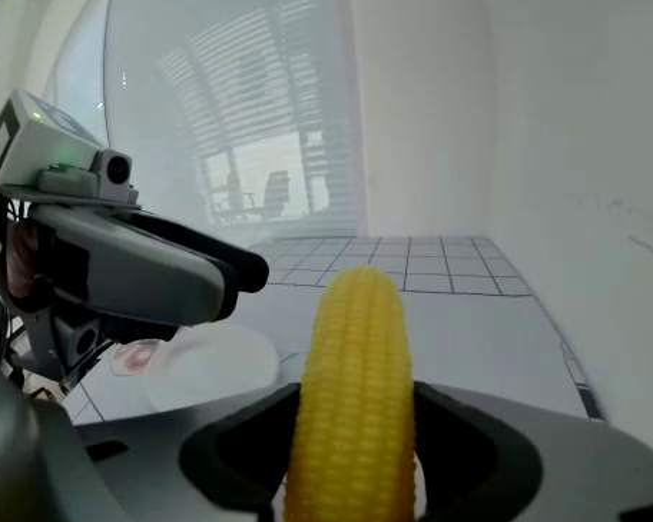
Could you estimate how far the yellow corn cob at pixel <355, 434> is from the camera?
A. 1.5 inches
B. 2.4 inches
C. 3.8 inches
B
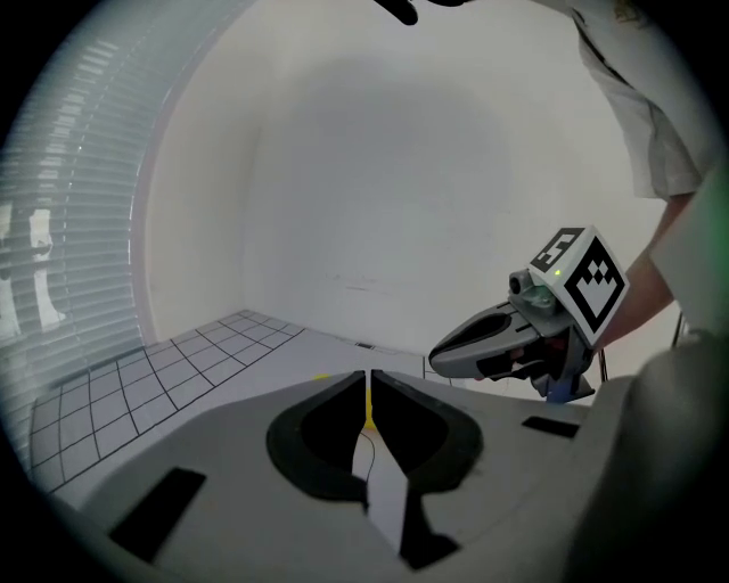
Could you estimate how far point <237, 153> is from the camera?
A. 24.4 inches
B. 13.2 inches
B
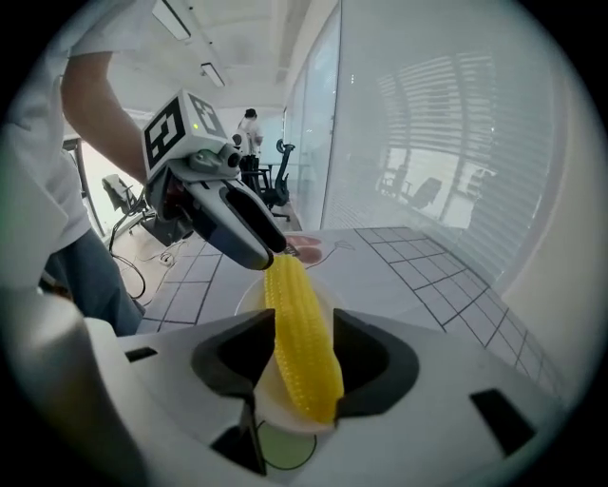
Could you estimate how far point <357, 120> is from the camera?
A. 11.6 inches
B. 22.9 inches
B
